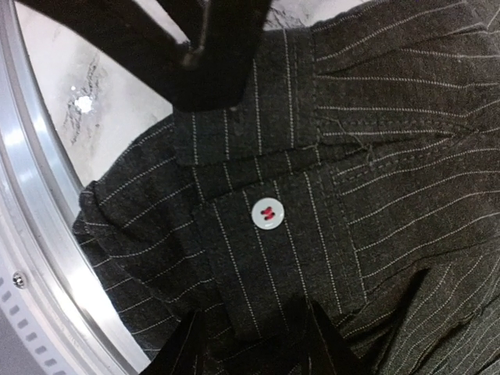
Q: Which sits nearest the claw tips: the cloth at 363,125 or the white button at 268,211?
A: That would be the white button.
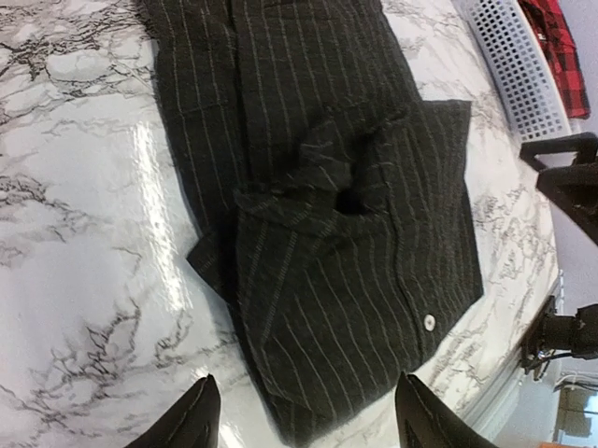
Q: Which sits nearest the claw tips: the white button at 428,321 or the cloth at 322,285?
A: That would be the cloth.
